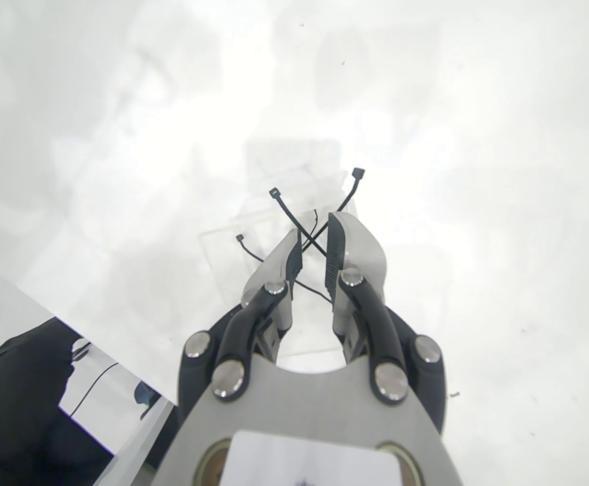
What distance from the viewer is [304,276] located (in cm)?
17.0

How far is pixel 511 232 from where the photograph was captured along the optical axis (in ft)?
0.44

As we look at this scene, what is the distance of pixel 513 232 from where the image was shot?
134mm

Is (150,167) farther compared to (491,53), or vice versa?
(150,167)

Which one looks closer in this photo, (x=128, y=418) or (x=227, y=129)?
(x=227, y=129)

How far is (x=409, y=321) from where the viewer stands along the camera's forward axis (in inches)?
6.52

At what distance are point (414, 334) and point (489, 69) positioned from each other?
0.16 meters

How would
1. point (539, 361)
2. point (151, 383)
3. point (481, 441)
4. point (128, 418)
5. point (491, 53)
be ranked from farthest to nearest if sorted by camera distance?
point (128, 418) > point (151, 383) > point (481, 441) > point (539, 361) > point (491, 53)

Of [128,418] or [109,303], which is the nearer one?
[109,303]

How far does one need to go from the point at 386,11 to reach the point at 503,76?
8.0 centimetres

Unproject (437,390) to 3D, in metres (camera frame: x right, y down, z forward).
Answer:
(0.041, 0.041, 0.060)

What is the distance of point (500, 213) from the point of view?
132 mm

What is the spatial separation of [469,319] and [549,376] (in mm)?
83

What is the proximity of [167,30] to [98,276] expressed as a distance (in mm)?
204

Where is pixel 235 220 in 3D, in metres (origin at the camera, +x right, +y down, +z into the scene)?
(-0.044, -0.018, 0.167)

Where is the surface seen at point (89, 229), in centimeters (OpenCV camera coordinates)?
(-17.1, -1.3, 19.5)

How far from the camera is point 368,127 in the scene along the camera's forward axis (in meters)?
0.13

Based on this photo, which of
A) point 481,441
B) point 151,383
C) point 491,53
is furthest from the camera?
point 151,383

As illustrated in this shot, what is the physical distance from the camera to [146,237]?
0.612 ft

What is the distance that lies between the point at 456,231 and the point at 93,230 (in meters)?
0.29

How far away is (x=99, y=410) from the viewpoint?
4.544ft

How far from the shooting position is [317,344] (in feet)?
0.61

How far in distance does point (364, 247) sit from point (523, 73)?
5.73 inches
